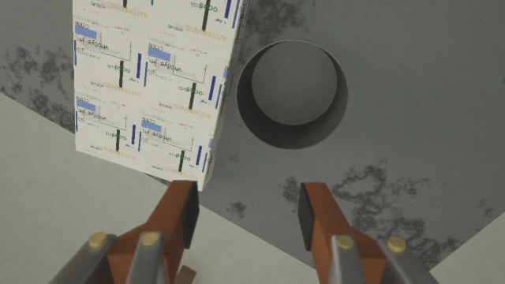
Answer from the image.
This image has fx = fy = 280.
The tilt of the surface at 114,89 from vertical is 90°.
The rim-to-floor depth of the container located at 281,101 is 5.4 centimetres.
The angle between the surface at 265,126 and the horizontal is 87°.
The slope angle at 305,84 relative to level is 0°.
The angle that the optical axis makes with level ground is 65°.
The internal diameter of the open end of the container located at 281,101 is 8.3 centimetres.
